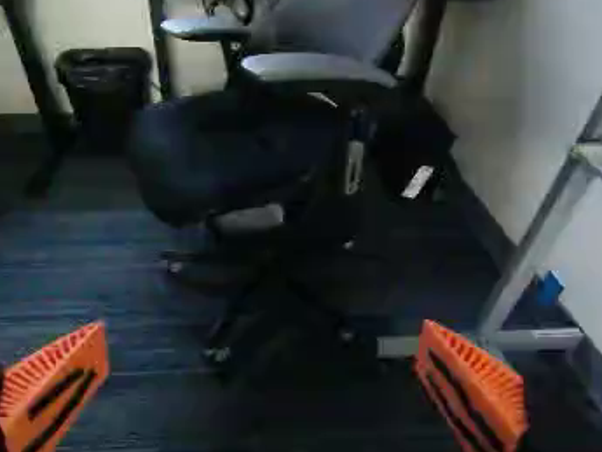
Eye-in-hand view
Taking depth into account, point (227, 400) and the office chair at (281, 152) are 0.61 m apart.
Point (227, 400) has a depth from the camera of 1.00 m.
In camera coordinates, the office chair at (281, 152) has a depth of 0.89 m.
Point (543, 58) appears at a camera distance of 1.30 m.
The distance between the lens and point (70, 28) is 1.71 m.
